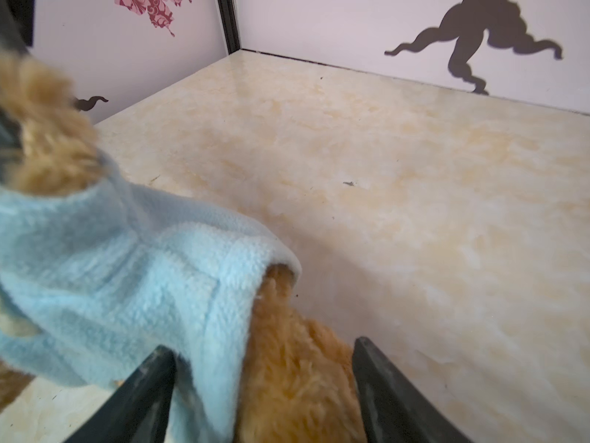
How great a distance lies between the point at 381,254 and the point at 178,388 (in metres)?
0.23

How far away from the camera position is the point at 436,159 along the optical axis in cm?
35.4

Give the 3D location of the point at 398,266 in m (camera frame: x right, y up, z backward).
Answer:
(0.098, -0.041, -0.261)

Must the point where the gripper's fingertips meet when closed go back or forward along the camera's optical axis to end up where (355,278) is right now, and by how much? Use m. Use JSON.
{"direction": "forward", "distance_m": 0.158}

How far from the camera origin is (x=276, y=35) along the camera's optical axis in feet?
2.09

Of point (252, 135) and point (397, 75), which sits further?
point (397, 75)

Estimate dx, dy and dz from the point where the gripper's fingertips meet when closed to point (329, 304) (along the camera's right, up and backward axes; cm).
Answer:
(4.4, -2.5, -14.3)

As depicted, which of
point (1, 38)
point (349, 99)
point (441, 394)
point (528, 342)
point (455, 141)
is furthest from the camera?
point (349, 99)

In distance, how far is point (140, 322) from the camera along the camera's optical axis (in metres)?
0.07

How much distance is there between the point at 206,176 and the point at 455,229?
31.7 centimetres

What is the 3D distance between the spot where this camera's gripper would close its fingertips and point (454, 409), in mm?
174

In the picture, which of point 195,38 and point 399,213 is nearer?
point 399,213

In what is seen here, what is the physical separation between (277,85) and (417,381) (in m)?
0.52

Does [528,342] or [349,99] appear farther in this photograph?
[349,99]

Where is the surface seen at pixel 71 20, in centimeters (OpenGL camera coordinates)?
(-45.5, 38.3, -43.2)

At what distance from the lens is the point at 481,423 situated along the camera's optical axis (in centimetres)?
19.0

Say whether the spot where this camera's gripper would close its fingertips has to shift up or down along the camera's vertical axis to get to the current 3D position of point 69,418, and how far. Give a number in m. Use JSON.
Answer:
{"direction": "down", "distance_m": 0.104}

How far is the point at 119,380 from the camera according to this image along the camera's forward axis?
0.09m

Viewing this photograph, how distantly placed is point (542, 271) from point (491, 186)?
104 mm

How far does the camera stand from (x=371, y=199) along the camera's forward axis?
315mm

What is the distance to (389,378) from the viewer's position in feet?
0.25

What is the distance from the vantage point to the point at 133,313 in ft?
0.24

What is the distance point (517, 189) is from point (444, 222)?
0.10m

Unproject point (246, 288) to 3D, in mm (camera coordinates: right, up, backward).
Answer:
(-15, -19, -75)

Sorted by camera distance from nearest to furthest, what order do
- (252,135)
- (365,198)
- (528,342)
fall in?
1. (528,342)
2. (365,198)
3. (252,135)

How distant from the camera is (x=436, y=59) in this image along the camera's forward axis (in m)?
0.49

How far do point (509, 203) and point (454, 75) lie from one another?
29.8cm
